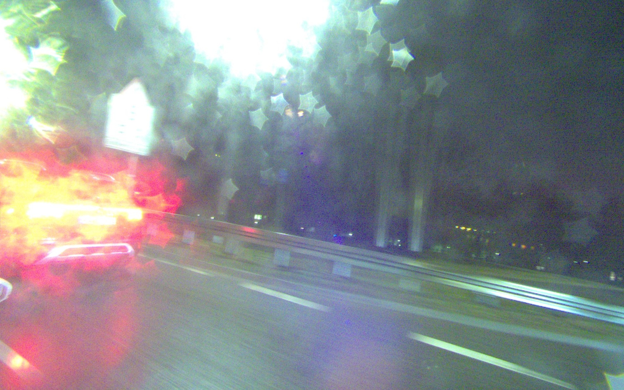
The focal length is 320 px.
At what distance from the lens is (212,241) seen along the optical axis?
9.38 m

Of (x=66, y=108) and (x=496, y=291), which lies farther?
(x=66, y=108)

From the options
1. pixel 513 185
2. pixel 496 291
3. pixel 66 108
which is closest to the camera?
pixel 496 291

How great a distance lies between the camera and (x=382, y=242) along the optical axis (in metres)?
17.7

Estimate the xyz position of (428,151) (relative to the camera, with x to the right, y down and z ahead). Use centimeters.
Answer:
(661, -288, 1840)

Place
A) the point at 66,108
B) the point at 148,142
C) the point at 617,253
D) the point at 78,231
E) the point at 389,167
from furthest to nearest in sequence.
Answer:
the point at 617,253, the point at 389,167, the point at 148,142, the point at 66,108, the point at 78,231

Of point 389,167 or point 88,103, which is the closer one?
point 88,103

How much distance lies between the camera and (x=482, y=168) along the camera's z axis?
66865 millimetres

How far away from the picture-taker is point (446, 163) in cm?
6601

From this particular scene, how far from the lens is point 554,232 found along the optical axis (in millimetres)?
62103

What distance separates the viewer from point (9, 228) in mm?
4122

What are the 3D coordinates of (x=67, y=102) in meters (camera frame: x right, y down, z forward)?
(-7.11, -2.81, 9.27)

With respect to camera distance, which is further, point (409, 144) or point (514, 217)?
point (514, 217)

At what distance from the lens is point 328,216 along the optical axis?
53.5m

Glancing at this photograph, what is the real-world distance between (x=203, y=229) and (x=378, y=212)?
12282mm

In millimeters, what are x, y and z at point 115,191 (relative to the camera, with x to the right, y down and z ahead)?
(-2770, -166, 4481)

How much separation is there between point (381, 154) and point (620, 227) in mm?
56437

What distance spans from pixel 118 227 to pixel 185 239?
14.8 ft

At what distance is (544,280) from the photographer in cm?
1175

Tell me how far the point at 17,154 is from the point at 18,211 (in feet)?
165

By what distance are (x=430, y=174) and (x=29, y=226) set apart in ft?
58.1

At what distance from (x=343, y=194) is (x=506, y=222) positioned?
28.9m

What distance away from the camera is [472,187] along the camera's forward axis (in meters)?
64.9
